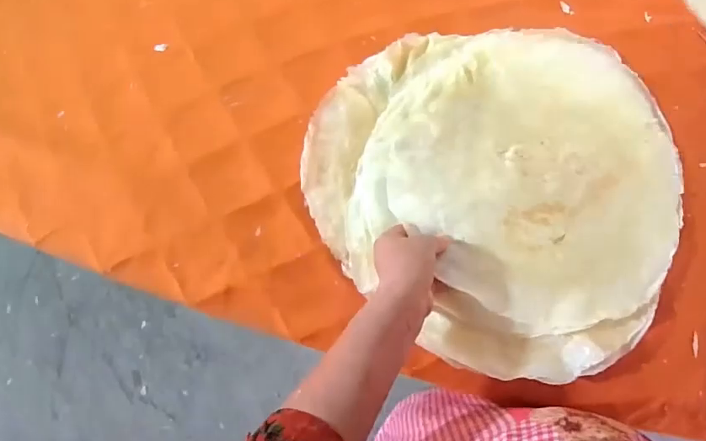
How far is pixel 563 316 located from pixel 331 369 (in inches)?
10.59

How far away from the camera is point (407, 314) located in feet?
1.49

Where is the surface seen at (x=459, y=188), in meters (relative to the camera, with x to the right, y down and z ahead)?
(0.121, -0.037, 0.585)

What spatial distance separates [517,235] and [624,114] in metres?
0.24

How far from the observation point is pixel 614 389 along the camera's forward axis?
21.90 inches

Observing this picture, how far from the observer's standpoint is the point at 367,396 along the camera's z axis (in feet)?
1.37

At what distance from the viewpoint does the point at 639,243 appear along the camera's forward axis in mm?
561

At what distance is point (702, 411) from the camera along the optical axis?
53.4 cm

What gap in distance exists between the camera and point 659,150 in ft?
1.96

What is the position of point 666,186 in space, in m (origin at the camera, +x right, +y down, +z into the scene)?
(0.403, -0.054, 0.586)

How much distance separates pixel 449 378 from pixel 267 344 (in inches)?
33.41

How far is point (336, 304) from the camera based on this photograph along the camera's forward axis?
0.58m

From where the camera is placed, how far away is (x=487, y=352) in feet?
1.72

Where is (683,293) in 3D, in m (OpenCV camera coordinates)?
(0.427, 0.090, 0.570)

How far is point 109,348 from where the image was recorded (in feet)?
4.45
